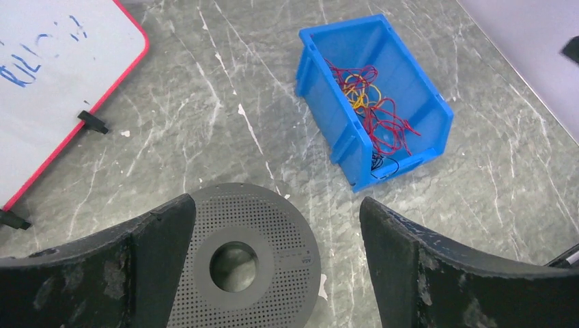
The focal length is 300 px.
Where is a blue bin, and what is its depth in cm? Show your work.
Pixel: (358, 42)
Edge pixels: (333, 23), (409, 171)
Size in pixels = sqrt((409 - 333)^2 + (171 - 23)^2) = 166 px
Physical size: about 25.3 cm
Depth = focal length * physical size / size in pixels = 300 * 25.3 / 166 = 45.7 cm
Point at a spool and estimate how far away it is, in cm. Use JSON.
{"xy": [250, 222], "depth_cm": 35.2}
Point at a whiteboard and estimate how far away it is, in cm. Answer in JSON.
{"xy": [75, 42], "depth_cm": 38.5}
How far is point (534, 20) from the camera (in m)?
0.630
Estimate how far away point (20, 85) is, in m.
0.348
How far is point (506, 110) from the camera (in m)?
0.588
